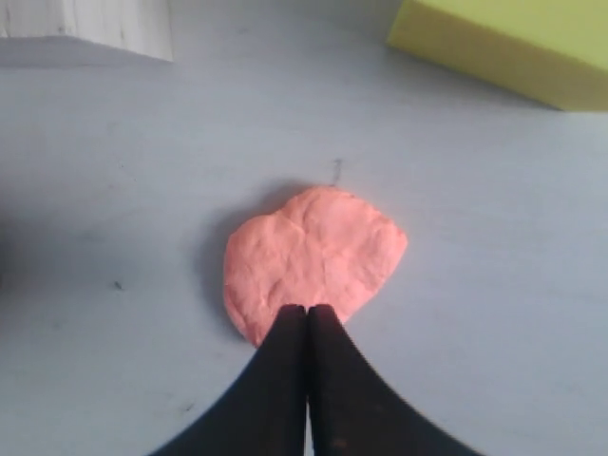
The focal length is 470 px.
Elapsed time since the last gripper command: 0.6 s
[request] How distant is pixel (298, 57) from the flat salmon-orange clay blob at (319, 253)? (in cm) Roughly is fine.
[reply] 6 cm.
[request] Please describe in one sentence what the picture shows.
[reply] A flattened, salmon-coloured lump lies on a pale grey surface in front of dark gripper fingers, with a yellow block and a whitish object partly visible at the upper edges.
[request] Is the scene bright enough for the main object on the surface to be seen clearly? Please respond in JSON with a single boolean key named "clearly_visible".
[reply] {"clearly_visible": true}
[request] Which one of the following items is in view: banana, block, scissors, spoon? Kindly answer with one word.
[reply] Block
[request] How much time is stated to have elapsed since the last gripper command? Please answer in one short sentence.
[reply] The stated elapsed time is 0.6 s.
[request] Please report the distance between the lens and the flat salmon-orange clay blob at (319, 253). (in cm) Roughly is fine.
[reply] 15 cm.
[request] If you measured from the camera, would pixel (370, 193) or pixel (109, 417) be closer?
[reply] Pixel (370, 193).
